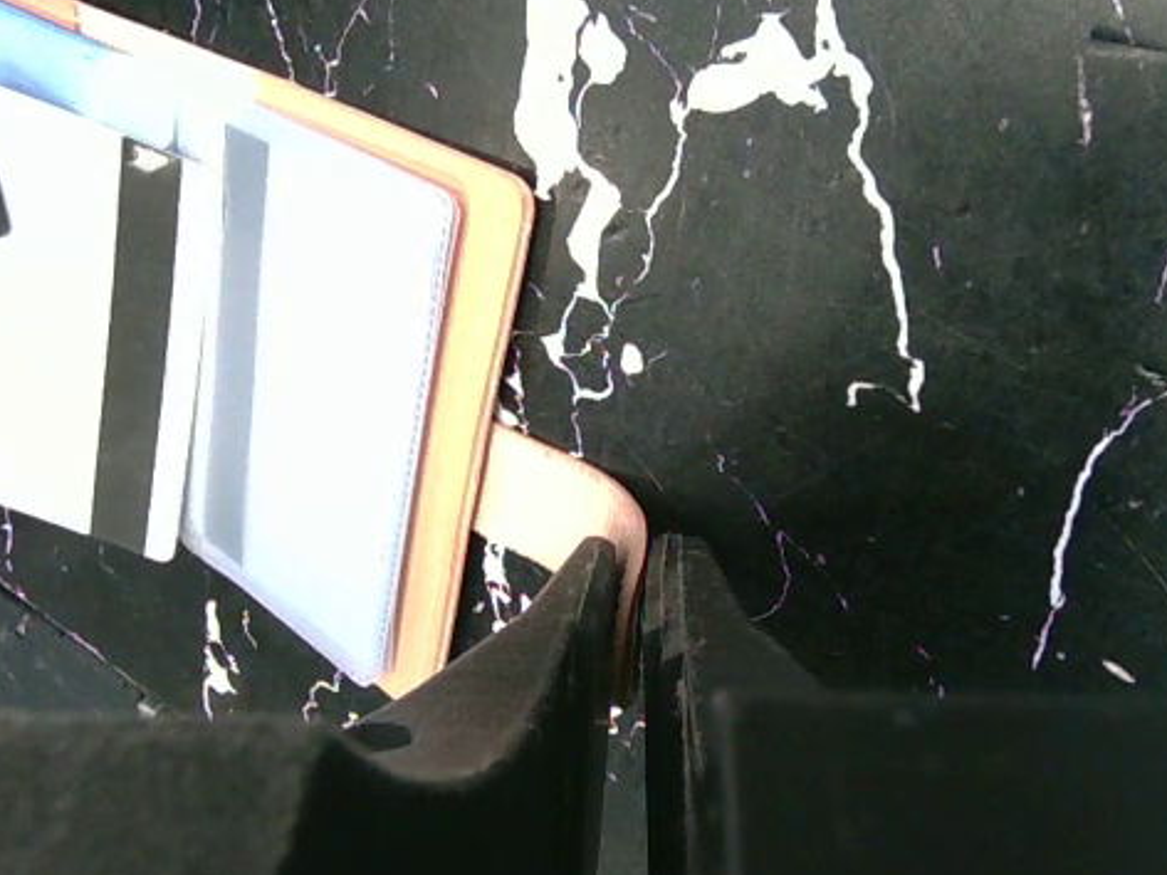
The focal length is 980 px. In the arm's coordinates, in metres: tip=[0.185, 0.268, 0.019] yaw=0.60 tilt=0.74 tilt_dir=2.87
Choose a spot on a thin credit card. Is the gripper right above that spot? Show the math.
Thin credit card: at (70, 322)
Where the gripper would land: (645, 547)
Gap right in the image ≈ -0.122 m
Gap up in the image ≈ 0.023 m
Image right, in the arm's axes = (cos(yaw), sin(yaw)) = (cos(0.60), sin(0.60)) = (0.825, 0.565)
Image up, in the arm's axes = (-sin(yaw), cos(yaw)) = (-0.565, 0.825)
Move = gap right * image right + gap up * image up = -0.122 * (0.825, 0.565) + 0.023 * (-0.565, 0.825) = (-0.114, -0.050) m
Target = tip + move = (0.185, 0.268) + (-0.114, -0.050) = (0.071, 0.218) m
Length of the move = sqrt((-0.114)^2 + (-0.050)^2) = 0.124 m
Lined up (within 0.02 m)? 0.124 >= 0.02, so no
